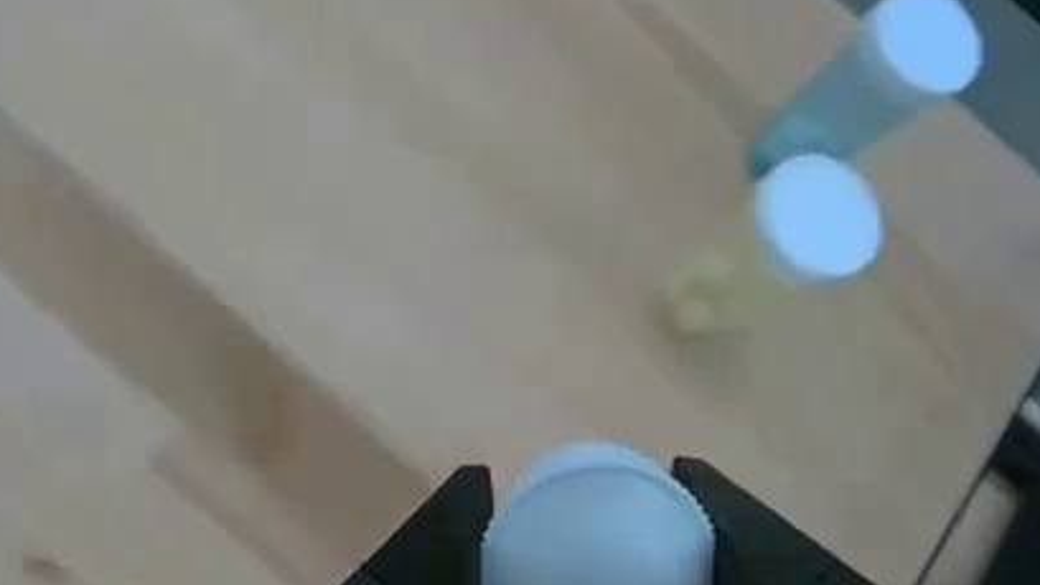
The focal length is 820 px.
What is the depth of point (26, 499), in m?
0.313
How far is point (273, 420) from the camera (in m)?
0.337
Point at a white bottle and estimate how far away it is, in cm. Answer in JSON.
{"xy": [914, 54], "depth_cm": 17.5}
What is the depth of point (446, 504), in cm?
9.0
